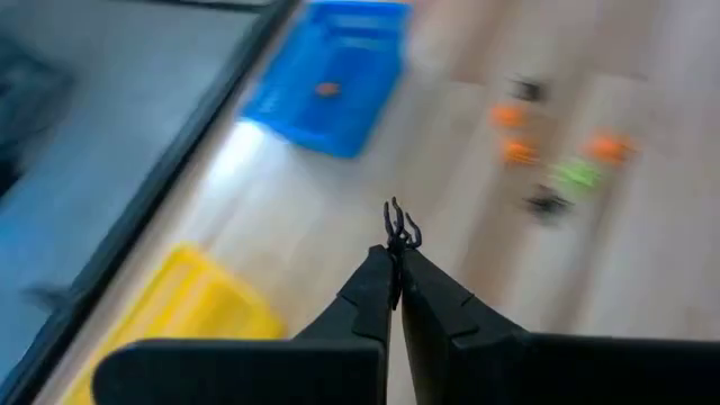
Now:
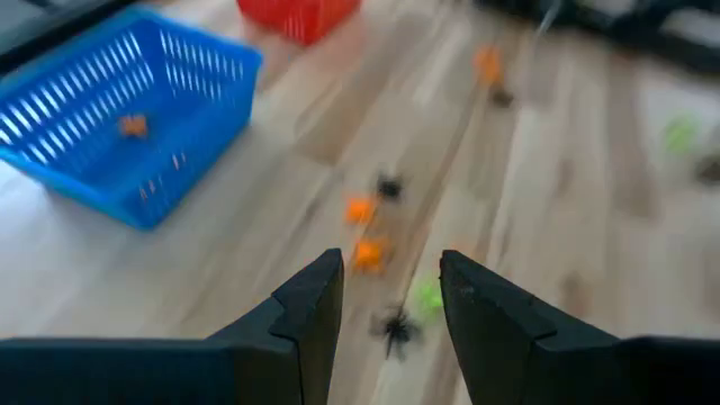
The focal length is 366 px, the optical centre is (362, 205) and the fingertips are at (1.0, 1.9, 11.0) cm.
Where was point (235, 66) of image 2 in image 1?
[392, 21]
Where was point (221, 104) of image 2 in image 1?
[384, 54]
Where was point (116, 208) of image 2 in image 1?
[329, 147]
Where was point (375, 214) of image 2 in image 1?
[522, 115]
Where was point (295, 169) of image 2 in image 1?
[447, 93]
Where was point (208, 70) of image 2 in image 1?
[372, 30]
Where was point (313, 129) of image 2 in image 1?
[459, 55]
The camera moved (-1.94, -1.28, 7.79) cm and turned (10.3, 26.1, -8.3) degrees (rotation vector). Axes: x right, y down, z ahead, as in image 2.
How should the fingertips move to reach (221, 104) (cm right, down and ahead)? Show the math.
Same point in image 1: (384, 54)
Lens distortion: small, but the point shifts too little to triangulate reliably
Estimated depth: about 24.0 cm
Right of the camera = (x - centre x) * depth / focal length = (221 - 362) * 24.0 / 366 = -9.2 cm
Down from the camera = (y - centre y) * depth / focal length = (104 - 205) * 24.0 / 366 = -6.6 cm
From the fingertips = (right, down, depth) - fingertips = (-9.2, -6.6, 24.0) - (1.0, 1.9, 11.0) = (-10.2, -8.5, 13.0) cm
Between the fingers? no
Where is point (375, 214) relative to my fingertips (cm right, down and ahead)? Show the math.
Same point in image 1: (522, 115)
Lens distortion: small, but the point shifts too little to triangulate reliably
Estimated depth: about 27.0 cm
Right of the camera = (x - centre x) * depth / focal length = (375 - 362) * 27.0 / 366 = 1.0 cm
Down from the camera = (y - centre y) * depth / focal length = (214 - 205) * 27.0 / 366 = 0.7 cm
From the fingertips = (right, down, depth) - fingertips = (1.0, 0.7, 27.0) - (1.0, 1.9, 11.0) = (0.0, -1.2, 16.0) cm
Between the fingers? no
